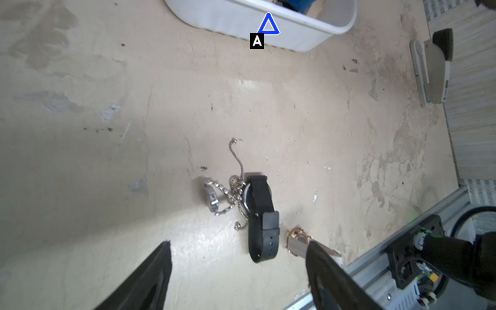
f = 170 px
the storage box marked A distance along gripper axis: 6 inches
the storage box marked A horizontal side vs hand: right
